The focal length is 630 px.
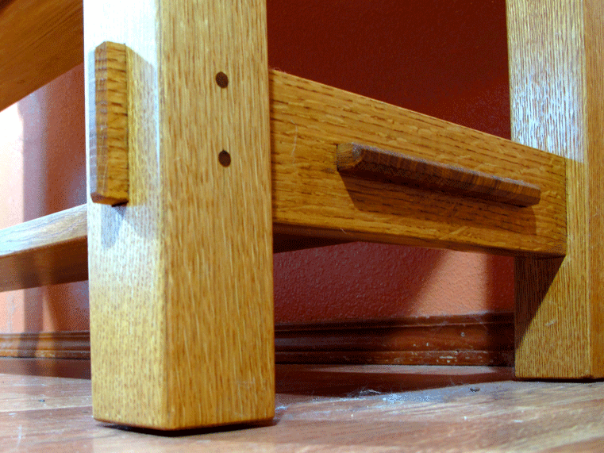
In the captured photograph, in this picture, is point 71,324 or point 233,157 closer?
point 233,157

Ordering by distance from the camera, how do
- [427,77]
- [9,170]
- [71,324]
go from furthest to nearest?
[9,170], [71,324], [427,77]

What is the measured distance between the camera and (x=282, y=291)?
61.7 inches

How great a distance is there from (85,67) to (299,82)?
0.18m

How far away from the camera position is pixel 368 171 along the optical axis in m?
0.58

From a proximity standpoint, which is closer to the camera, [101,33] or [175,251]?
[175,251]

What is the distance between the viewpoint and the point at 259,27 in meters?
0.50

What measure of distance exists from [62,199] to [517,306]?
73.1 inches

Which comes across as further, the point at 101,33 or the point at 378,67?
the point at 378,67

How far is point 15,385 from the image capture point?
99 cm

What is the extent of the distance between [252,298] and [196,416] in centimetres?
9

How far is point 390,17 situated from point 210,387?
111 centimetres

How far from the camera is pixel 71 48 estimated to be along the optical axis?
2.86 feet

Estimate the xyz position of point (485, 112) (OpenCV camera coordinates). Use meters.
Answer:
(0.34, -0.21, 1.19)

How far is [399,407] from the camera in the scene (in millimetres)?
564

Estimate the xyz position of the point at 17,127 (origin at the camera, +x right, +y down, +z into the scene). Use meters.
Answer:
(-1.20, -0.42, 2.64)

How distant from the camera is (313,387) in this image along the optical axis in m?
0.80

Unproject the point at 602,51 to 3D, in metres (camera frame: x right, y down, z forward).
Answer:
(0.42, -0.24, 0.88)

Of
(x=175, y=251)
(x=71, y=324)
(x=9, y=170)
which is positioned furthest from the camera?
(x=9, y=170)

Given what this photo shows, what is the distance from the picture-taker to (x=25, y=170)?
2518 millimetres

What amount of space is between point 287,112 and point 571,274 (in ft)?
1.62

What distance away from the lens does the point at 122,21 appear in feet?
1.59

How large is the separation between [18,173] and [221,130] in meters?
2.36
